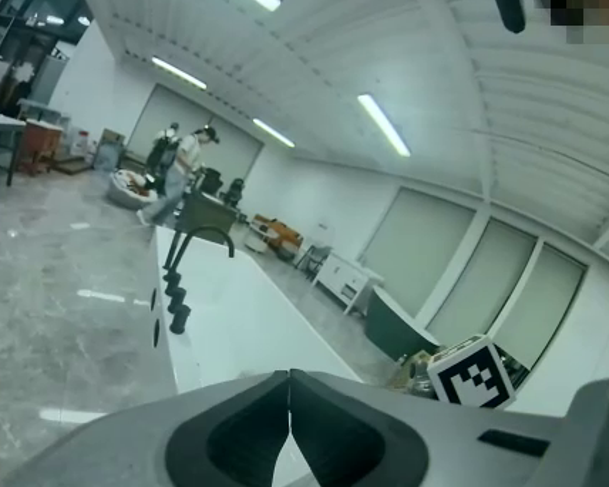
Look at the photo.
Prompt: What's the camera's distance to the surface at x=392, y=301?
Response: Along the camera's viewing axis, the surface at x=392, y=301 is 126.9in out.

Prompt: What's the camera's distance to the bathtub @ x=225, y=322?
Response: Along the camera's viewing axis, the bathtub @ x=225, y=322 is 53.8in out.

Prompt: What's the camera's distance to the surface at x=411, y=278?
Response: Along the camera's viewing axis, the surface at x=411, y=278 is 137.8in out.

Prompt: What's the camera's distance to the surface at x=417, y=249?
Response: Along the camera's viewing axis, the surface at x=417, y=249 is 141.3in out.

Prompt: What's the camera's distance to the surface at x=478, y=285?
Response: Along the camera's viewing axis, the surface at x=478, y=285 is 109.0in out.

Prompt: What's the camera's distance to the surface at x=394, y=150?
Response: Along the camera's viewing axis, the surface at x=394, y=150 is 138.9in out.

